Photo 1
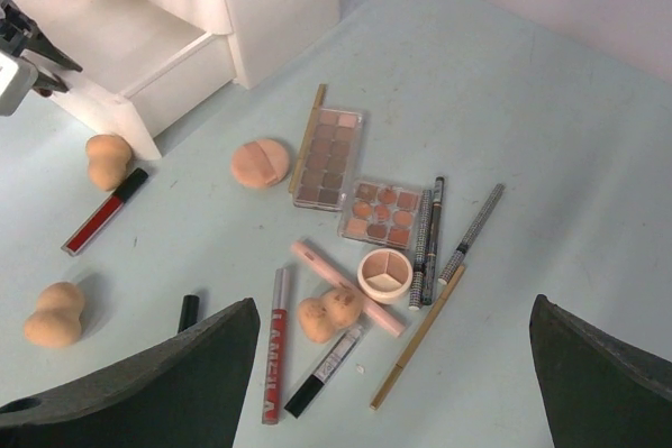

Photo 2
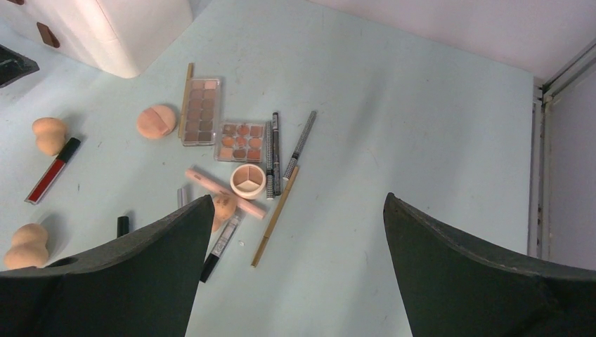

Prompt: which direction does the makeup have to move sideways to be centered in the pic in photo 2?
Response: Right

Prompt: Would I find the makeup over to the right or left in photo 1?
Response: Left

